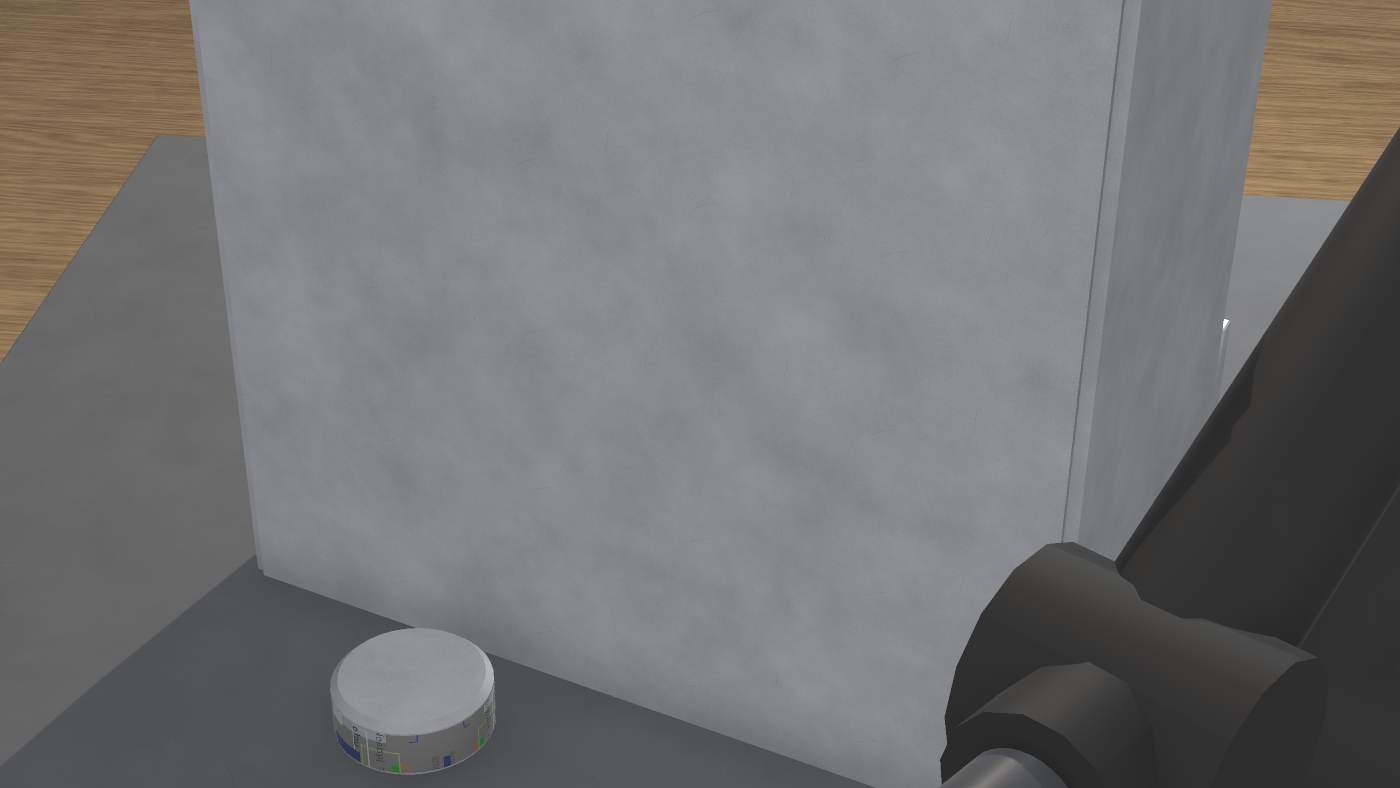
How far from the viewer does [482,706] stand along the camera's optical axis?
118.3 centimetres

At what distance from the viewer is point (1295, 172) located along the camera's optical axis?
342.5 centimetres

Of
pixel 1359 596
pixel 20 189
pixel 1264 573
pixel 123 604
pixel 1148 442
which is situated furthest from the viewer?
pixel 20 189

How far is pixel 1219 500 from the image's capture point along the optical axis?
0.80 meters

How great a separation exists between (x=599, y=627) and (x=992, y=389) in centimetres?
29.4

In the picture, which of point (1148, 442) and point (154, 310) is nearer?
point (1148, 442)

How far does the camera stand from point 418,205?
3.707ft

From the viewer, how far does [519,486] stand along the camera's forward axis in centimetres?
119.2

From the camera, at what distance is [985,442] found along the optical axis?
1.04 meters

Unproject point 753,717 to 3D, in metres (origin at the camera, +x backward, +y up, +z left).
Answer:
(-1.194, -0.168, -0.028)

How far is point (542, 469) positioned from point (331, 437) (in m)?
0.14

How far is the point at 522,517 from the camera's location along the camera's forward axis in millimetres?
1202

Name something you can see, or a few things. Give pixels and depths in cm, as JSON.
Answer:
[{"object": "can", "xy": [413, 701], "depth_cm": 117.8}]

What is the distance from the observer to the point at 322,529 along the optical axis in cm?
128.1

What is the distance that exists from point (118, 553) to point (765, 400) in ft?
1.50

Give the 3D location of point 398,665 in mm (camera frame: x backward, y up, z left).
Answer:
(-1202, -142, 158)

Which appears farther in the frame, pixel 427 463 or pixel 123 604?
pixel 123 604

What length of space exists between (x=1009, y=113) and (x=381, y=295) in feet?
1.22
